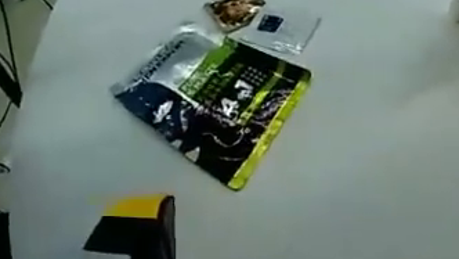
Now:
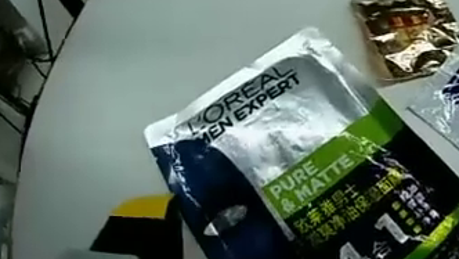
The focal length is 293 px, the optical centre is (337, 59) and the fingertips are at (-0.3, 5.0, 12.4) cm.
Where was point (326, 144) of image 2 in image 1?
[203, 62]
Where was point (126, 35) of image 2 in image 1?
[75, 56]
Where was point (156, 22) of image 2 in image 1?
[95, 43]
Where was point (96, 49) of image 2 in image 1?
[57, 71]
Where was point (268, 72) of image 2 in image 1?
[168, 44]
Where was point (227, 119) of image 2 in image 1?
[153, 68]
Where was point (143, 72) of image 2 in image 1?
[95, 68]
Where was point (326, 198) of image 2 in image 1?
[209, 83]
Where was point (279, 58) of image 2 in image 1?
[173, 37]
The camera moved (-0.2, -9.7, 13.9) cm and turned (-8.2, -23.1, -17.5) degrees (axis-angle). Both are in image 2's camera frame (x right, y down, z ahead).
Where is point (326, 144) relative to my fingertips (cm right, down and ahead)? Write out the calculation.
In image 1: (203, 62)
Lens distortion: noticeable, but triangulation still works here
Without the rotation = (203, 62) rotated by (8.2, 23.1, 17.5) degrees = (338, 1)
Disparity in y = 1 − 144 = -143 px
Pixels from centre = 1 − 59 = -58 px
Depth = (focal length × move down − pixels from centre × move ahead) / disparity = (293 × (-9.7) − (-58) × 13.9) / (-143) = (-2842.1 − (-806.2)) / (-143) = -2035.9 / (-143) = 14.2 cm
Right of the camera = (x − centre x) × depth / focal length = (326 − 337) × 14.2 / 293 = -0.5 cm
Down from the camera = (y − centre y) × depth / focal length = (144 − 59) × 14.2 / 293 = 4.1 cm
From the fingertips = (right, down, depth) − fingertips = (-0.5, 4.1, 14.2) − (-0.3, 5.0, 12.4) = (-0.2, -0.9, 1.8) cm
Is that point where the fingertips would close? no
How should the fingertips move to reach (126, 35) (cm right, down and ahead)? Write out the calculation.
In image 1: (75, 56)
Lens distortion: too large to triangulate
Depth ≈ 18.4 cm
Right of the camera ≈ -16.4 cm
Down from the camera ≈ -1.9 cm
From the fingertips = (right, down, depth) − fingertips = (-16.4, -1.9, 18.4) − (-0.3, 5.0, 12.4) = (-16.1, -6.9, 6.0) cm
Is that point where the fingertips would close? no
